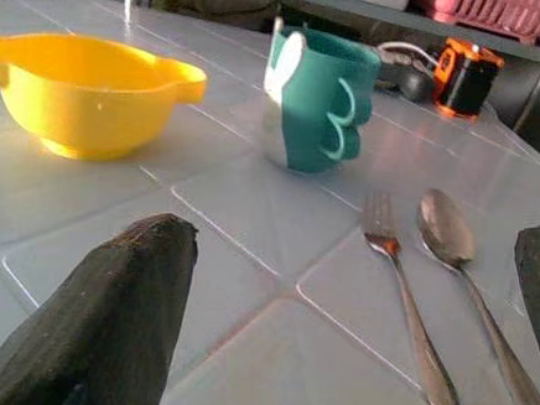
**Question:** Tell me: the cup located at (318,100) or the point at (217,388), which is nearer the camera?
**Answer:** point at (217,388)

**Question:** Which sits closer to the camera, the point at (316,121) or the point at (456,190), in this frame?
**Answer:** point at (316,121)

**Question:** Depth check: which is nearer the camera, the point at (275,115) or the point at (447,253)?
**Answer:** point at (447,253)

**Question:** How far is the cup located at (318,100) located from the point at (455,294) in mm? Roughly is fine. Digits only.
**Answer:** 153

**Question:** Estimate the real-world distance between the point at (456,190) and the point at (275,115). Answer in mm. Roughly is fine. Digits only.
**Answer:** 184

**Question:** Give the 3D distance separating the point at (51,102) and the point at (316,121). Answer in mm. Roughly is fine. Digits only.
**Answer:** 164

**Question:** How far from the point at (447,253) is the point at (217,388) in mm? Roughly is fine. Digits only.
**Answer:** 179

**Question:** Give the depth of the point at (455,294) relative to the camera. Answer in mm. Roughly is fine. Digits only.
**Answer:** 288

